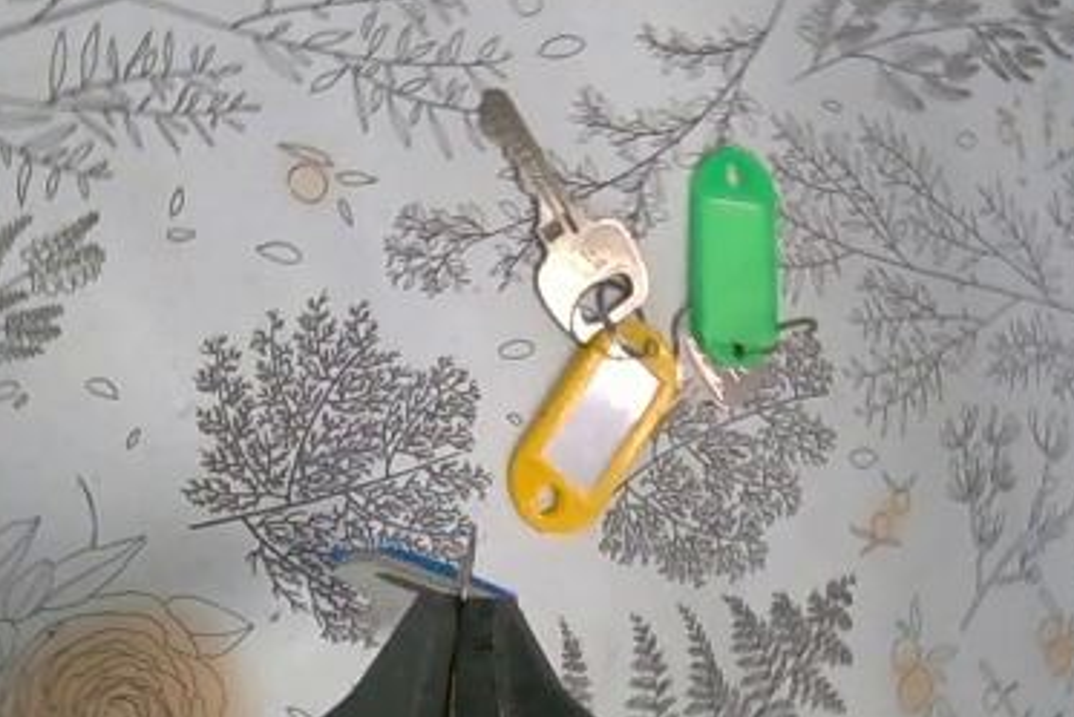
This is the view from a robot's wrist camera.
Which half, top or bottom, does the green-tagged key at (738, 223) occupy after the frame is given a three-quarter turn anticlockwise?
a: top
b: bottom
b
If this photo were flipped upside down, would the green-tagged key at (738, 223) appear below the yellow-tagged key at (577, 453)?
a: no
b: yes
b
